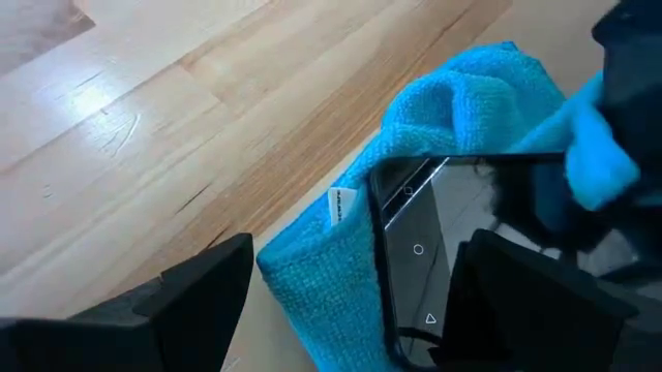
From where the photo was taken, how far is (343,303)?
11.2 centimetres

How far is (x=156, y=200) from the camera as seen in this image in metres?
0.142

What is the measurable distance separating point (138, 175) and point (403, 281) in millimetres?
120

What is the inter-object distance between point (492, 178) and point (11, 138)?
20.5cm

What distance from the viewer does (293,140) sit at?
15.7 cm

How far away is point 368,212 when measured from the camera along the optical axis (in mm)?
121

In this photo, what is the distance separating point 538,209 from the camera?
12.5 cm

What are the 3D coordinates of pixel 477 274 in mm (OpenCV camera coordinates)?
(46, 27, 106)

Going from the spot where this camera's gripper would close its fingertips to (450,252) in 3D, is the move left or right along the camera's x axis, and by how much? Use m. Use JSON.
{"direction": "right", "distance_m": 0.032}

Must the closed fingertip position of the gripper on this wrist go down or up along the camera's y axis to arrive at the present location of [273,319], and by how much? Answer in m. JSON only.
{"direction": "down", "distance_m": 0.031}

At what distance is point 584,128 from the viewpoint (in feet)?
0.407

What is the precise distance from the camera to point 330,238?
0.112m

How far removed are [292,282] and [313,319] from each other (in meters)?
0.015

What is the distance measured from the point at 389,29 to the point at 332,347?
0.163 metres

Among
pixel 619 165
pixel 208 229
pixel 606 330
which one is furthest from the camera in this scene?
pixel 208 229

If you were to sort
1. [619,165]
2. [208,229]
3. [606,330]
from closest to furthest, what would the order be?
[606,330], [619,165], [208,229]

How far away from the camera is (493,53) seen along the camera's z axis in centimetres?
14.6

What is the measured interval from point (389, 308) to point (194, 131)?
0.377 feet

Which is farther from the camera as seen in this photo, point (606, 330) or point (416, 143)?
point (416, 143)

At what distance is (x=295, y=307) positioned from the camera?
4.35 inches

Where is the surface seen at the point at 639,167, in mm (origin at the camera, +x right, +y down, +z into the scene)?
(103, -7, 111)

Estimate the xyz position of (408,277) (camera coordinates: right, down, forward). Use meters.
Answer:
(0.026, 0.031, 0.117)

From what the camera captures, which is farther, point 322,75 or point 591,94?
point 322,75

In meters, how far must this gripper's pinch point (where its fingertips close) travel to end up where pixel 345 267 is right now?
0.010

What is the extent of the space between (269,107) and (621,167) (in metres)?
0.142

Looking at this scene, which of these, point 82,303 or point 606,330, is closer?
point 606,330

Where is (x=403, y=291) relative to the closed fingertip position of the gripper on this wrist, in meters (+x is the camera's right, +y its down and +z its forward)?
(0.014, 0.017, 0.006)
